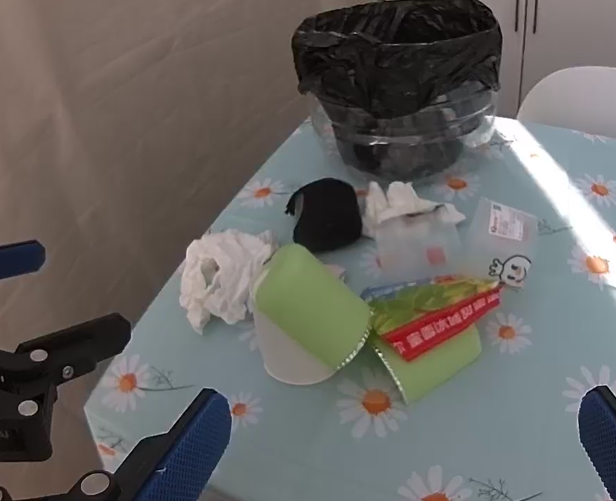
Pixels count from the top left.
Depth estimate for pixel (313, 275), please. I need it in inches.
Roughly 12.2 inches.
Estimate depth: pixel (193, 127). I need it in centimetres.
Roughly 75.4 centimetres.
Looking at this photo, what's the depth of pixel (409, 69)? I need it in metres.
Roughly 0.377 metres.
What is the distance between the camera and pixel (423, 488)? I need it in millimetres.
Roughly 266 millimetres.
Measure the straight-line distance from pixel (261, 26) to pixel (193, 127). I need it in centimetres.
Roughly 28.9 centimetres.
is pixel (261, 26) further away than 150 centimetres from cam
Nope.
